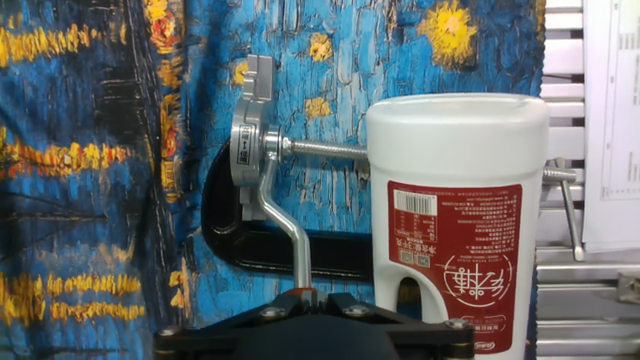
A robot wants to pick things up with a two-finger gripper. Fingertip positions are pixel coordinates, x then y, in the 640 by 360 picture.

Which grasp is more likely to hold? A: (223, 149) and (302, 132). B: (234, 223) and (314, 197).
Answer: A

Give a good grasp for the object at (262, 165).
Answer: [[225, 143], [302, 143]]

